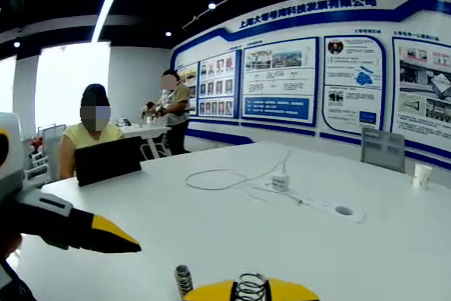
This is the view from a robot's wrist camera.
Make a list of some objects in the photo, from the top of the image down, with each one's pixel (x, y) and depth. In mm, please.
1. gray office chair: [378, 148], 1541 mm
2. black laptop: [103, 161], 514 mm
3. white paper cup: [422, 172], 565 mm
4. white power adapter: [279, 182], 499 mm
5. white power strip: [357, 215], 401 mm

